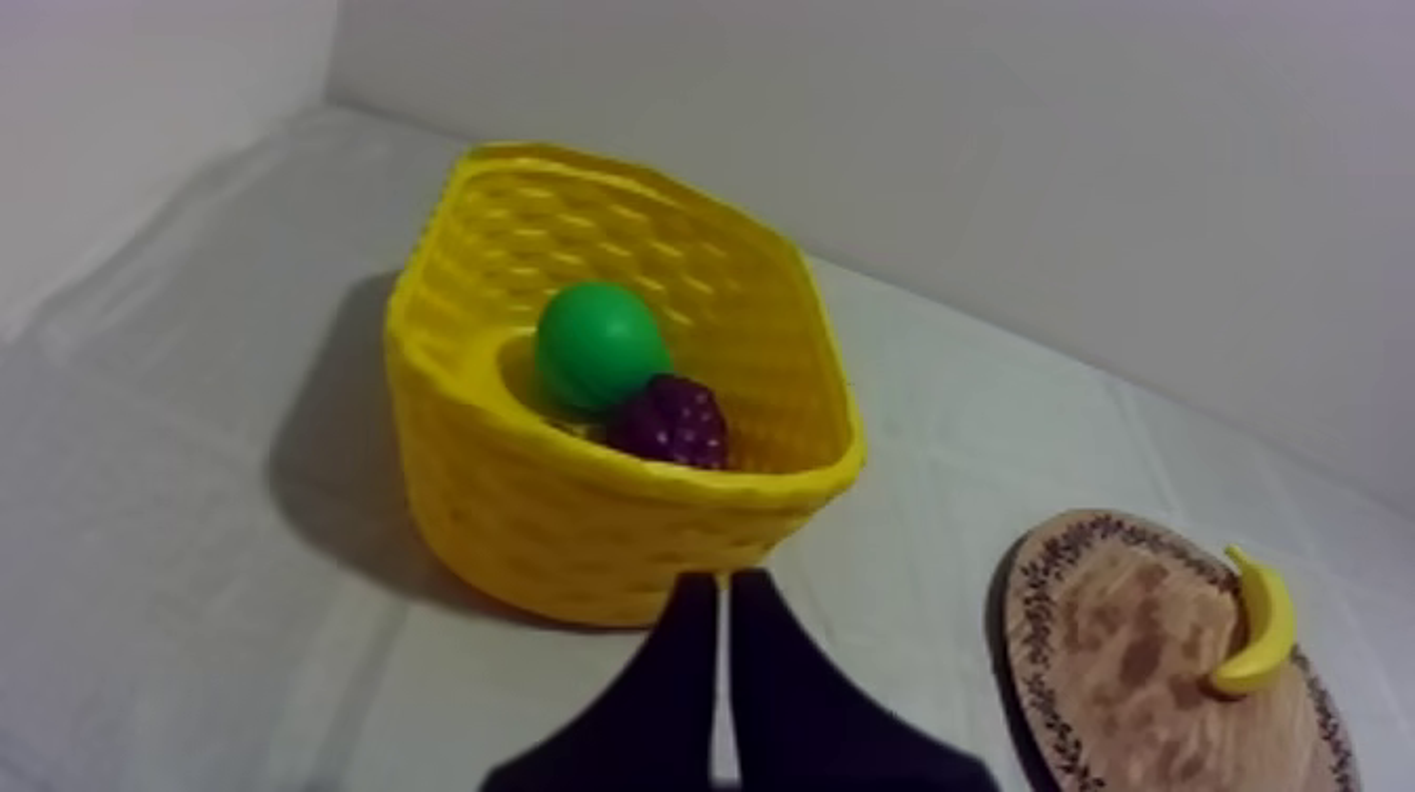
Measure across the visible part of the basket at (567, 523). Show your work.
True size ≈ 16.1 cm
Edges: (393, 298), (822, 502)
Apparent size = √((822 − 393)² + (502 − 298)²) = 475 px
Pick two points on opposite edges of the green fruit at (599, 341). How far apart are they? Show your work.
True size ≈ 6.4 cm
Edges: (540, 372), (653, 315)
Apparent size = √((653 − 540)² + (372 − 315)²) = 127 px
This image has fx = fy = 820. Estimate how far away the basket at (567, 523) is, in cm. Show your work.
Distance from the camera = focal length × true size / apparent size = 820 × 16.1 / 475 = 27.8 cm
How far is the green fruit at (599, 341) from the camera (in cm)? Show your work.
Distance from the camera = focal length × true size / apparent size = 820 × 6.4 / 127 = 41.3 cm
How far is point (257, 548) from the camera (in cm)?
30.0
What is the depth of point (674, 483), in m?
0.243
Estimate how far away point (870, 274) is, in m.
0.701
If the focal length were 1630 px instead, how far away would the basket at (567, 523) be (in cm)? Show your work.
Distance from the camera = focal length × true size / apparent size = 1630 × 16.1 / 475 = 55.2 cm
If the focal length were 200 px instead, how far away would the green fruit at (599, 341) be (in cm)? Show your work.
Distance from the camera = focal length × true size / apparent size = 200 × 6.4 / 127 = 10.1 cm
